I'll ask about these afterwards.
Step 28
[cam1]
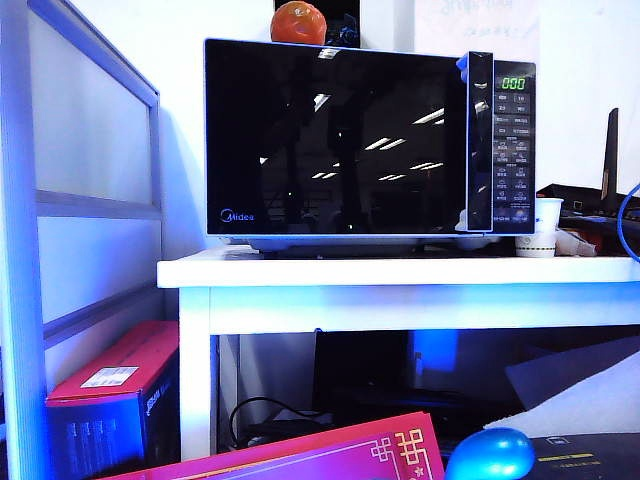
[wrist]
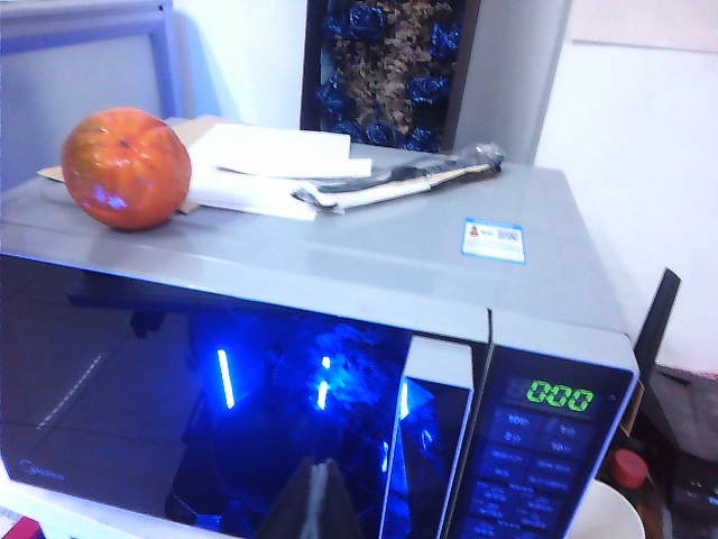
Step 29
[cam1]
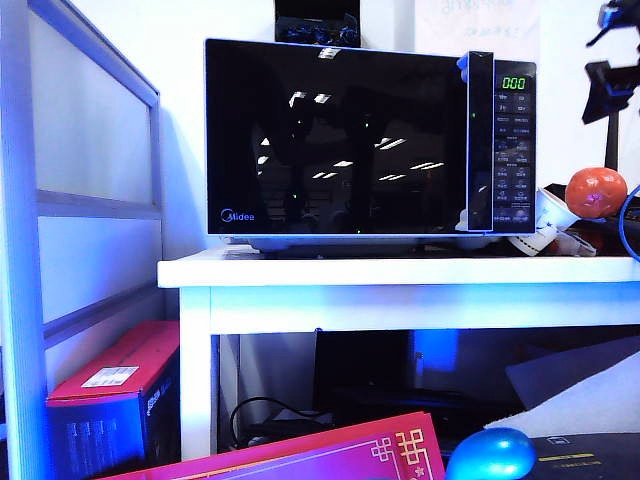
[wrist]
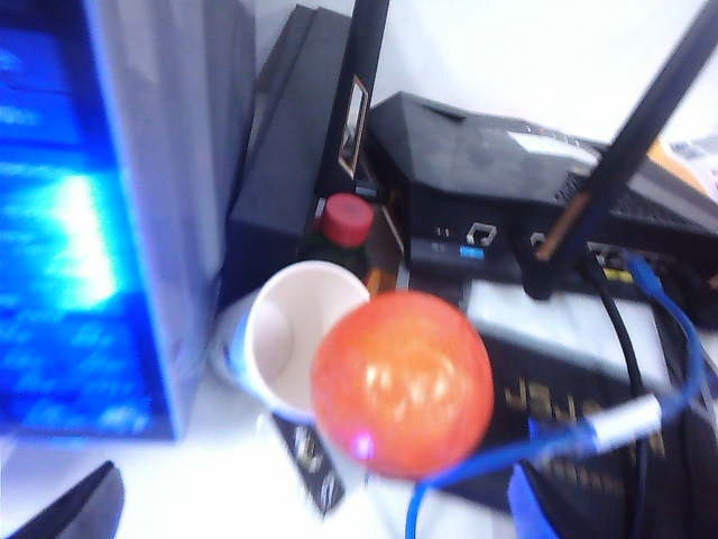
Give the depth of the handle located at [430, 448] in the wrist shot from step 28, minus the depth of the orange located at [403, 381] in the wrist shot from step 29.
9.5 centimetres.
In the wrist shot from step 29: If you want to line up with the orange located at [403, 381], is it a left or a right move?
Right.
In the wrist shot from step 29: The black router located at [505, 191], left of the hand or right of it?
Right.
